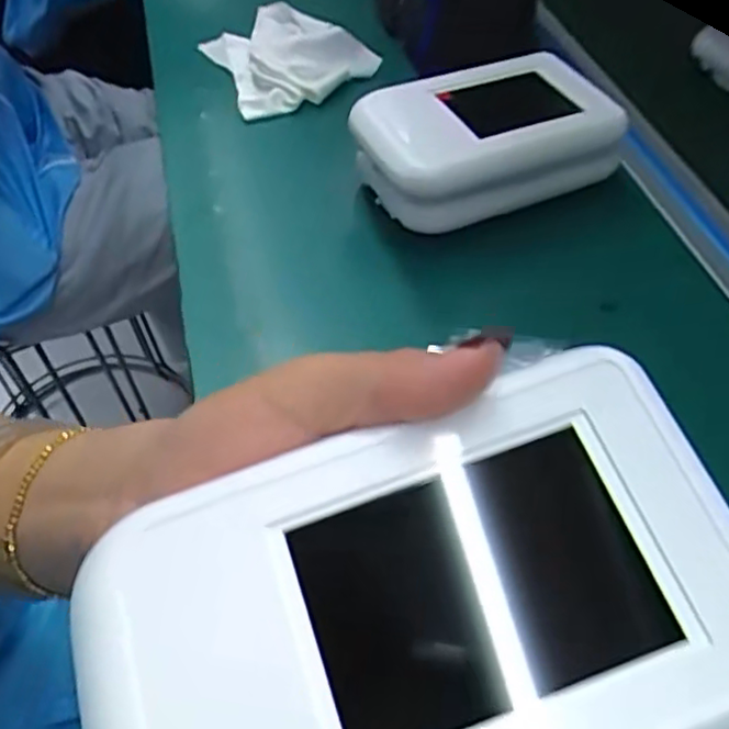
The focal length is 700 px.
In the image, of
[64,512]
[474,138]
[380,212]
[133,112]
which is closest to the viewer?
[64,512]

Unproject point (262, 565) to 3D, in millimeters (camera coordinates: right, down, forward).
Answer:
(-24, 47, 164)

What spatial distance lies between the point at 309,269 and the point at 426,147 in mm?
152

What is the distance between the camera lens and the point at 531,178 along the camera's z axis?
1.346 feet

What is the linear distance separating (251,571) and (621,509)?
88 millimetres

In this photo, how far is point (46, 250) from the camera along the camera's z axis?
2.183 feet

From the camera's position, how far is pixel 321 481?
0.170 m

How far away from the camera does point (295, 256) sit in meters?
0.502

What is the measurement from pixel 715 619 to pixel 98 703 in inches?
5.33

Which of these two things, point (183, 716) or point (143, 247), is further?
point (143, 247)

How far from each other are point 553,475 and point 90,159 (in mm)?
615

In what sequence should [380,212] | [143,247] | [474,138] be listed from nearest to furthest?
[474,138], [380,212], [143,247]

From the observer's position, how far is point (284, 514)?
0.168 m

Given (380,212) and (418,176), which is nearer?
(418,176)

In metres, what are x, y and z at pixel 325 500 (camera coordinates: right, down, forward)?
(-0.009, 0.033, 0.168)

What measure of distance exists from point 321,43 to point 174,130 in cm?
13.9

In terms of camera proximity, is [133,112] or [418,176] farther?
[133,112]

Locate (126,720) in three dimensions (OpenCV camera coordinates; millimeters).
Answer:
(-51, 77, 150)

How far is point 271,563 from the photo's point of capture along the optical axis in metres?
0.164

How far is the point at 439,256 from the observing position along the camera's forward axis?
42.6 centimetres

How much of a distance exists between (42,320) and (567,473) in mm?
594

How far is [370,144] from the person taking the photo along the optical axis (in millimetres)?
399

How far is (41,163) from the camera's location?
27.92 inches
